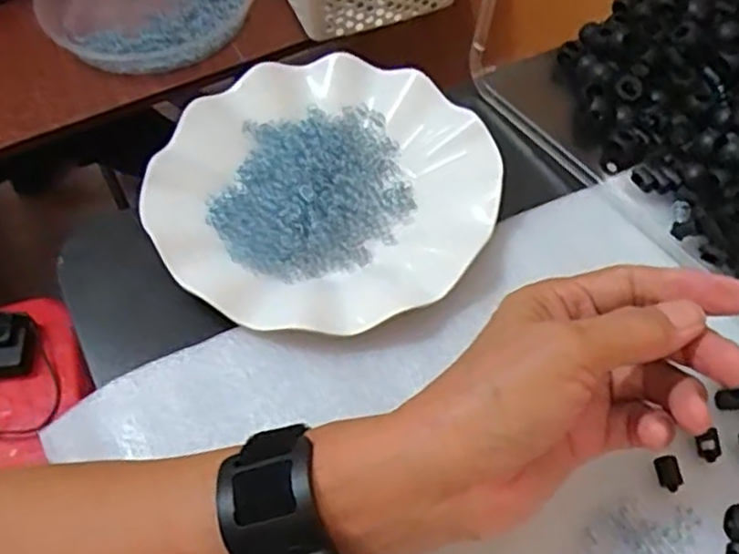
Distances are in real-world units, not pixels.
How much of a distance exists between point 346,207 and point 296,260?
42 millimetres

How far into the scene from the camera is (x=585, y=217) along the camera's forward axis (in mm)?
402

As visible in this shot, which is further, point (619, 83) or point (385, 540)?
point (619, 83)

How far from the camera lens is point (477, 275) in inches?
14.38

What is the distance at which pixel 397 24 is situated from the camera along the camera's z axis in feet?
2.673

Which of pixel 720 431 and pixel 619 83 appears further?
pixel 619 83

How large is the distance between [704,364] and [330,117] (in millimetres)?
251

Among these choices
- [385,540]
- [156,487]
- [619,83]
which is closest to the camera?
[385,540]

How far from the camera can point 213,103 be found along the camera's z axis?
430 mm

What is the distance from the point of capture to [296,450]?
264 mm

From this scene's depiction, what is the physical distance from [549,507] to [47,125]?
2.111 feet

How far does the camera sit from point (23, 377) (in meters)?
0.870

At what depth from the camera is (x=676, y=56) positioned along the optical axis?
424 mm

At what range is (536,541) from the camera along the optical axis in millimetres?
306

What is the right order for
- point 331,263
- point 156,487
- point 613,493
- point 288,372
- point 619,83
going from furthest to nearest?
point 619,83, point 331,263, point 288,372, point 613,493, point 156,487

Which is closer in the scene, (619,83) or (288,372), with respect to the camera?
(288,372)

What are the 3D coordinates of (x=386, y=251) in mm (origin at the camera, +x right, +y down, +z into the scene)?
(9, -14, 394)

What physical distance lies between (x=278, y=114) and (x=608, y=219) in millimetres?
200

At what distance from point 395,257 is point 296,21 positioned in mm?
490

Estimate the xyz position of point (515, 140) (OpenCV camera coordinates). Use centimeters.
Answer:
(9.1, -8.6, 45.8)

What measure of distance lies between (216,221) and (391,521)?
0.668 feet

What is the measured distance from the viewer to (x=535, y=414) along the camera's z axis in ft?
0.809

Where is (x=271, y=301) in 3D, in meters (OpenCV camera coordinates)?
(-0.050, 0.012, 0.374)
